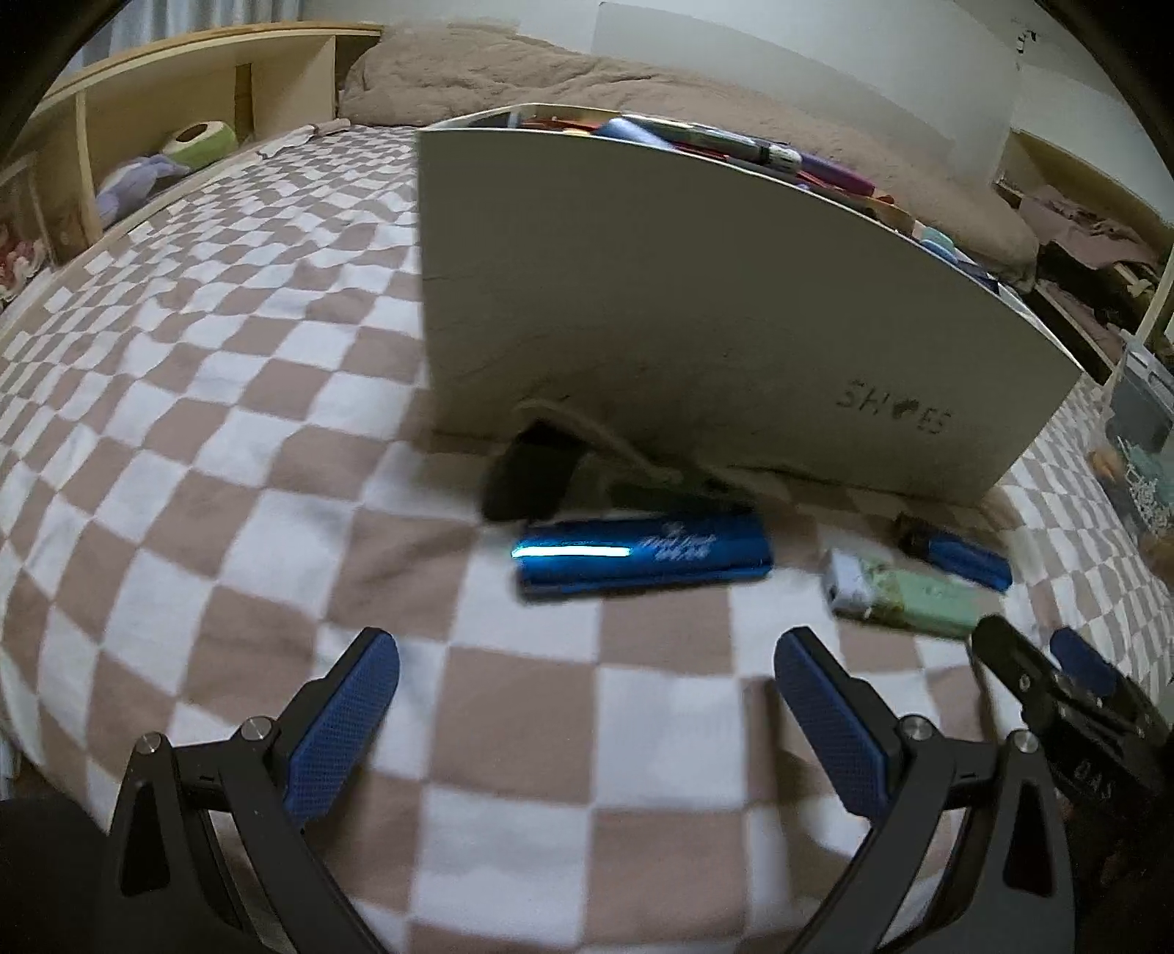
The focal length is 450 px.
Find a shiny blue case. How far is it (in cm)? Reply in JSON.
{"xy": [569, 558], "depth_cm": 12.4}
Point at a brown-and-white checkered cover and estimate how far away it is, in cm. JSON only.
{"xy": [230, 485], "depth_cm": 12.3}
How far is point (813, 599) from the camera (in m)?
0.13
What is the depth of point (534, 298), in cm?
12.4
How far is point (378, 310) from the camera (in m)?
0.21
